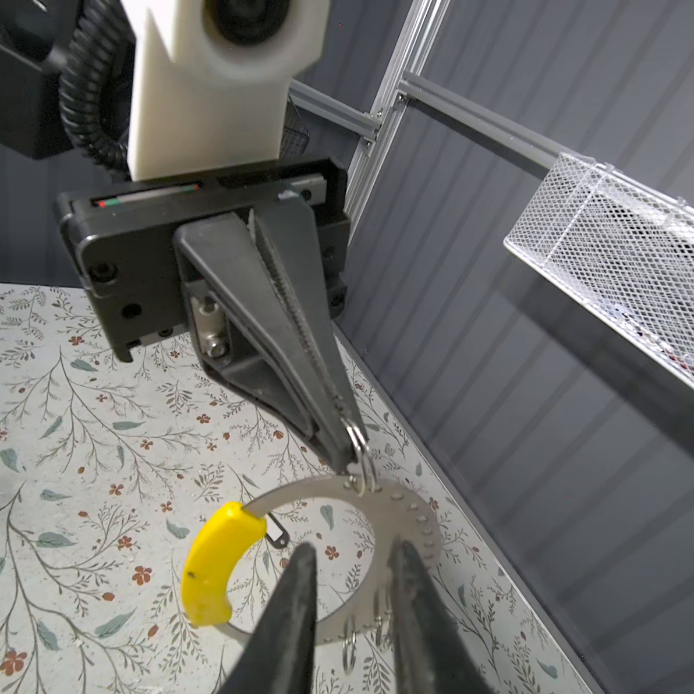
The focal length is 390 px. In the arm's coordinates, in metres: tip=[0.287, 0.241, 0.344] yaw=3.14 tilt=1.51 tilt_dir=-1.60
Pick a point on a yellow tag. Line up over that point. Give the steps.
Yellow tag: at (211, 562)
Where the gripper would land: below the picture
Gap right in the picture ≈ -0.028 m
Gap up in the picture ≈ 0.020 m
Picture right, in the arm's axes = (cos(yaw), sin(yaw)) = (cos(3.14), sin(3.14)) = (-1.000, 0.002)
Picture up, in the arm's axes = (-sin(yaw), cos(yaw)) = (-0.002, -1.000)
Move = gap right * picture right + gap up * picture up = -0.028 * (-1.000, 0.002) + 0.020 * (-0.002, -1.000) = (0.028, -0.020) m
Goal = tip + move = (0.287, 0.241) + (0.028, -0.020) = (0.315, 0.221) m
Length of the move = sqrt(0.028^2 + (-0.020)^2) = 0.034 m
Lined up to begin with (within 0.02 m)? 0.034 >= 0.02, so no
